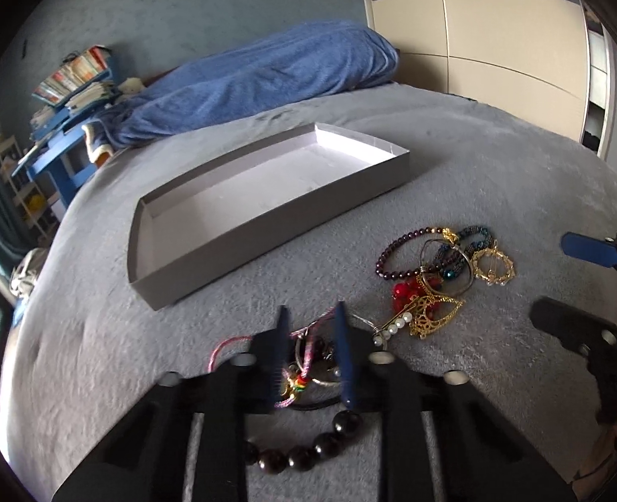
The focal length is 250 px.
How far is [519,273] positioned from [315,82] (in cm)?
96.2

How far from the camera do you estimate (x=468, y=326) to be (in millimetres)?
126

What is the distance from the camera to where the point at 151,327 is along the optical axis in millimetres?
165

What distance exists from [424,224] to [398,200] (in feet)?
0.15

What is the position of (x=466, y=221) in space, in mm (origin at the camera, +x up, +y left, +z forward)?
(28, -147, 197)

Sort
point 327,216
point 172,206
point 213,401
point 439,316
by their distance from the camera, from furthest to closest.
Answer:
point 172,206 → point 327,216 → point 439,316 → point 213,401

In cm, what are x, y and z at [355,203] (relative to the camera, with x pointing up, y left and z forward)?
(4.5, -4.4, 22.7)

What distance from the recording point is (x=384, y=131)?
403mm

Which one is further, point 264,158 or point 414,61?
point 414,61

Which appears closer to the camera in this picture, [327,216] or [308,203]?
[308,203]

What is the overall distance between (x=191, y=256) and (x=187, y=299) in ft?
0.14

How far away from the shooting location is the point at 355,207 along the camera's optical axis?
0.23 m

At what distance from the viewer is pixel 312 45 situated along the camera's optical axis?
793 mm

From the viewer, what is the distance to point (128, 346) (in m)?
0.15

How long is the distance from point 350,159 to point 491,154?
9.58 inches

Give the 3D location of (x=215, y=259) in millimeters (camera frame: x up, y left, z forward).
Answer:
(-6, 70, 178)

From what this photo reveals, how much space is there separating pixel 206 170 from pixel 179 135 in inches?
24.80

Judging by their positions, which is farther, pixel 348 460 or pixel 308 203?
pixel 308 203

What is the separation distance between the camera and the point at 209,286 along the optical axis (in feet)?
0.62

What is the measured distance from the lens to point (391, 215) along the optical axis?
219 mm

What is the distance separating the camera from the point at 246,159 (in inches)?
13.10

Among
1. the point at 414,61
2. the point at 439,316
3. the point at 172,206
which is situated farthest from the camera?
the point at 414,61

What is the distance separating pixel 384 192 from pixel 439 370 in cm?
18.6
